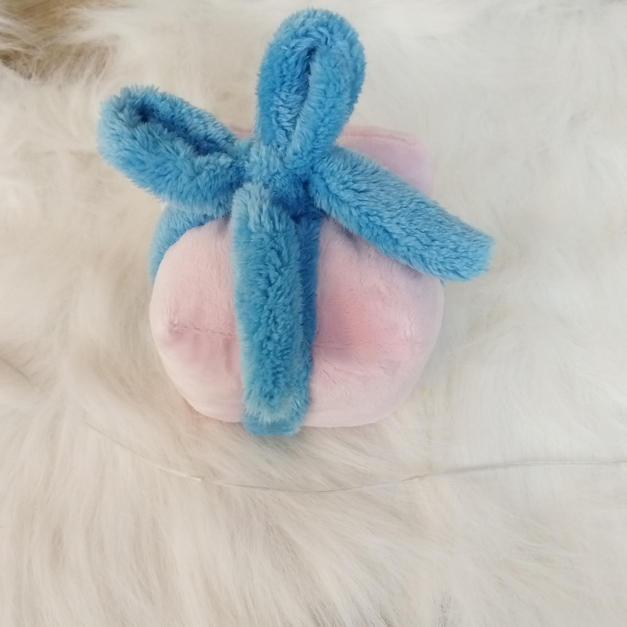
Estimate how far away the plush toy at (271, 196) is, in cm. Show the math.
Endpoints: (143, 86), (293, 434)
Physical size ≈ 16.7 cm
Apparent size = √((293 - 143)² + (434 - 86)²) = 379 px
Focal length ≈ 720 px
Depth = focal length · physical size / apparent size = 720 · 16.7 / 379 = 31.7 cm
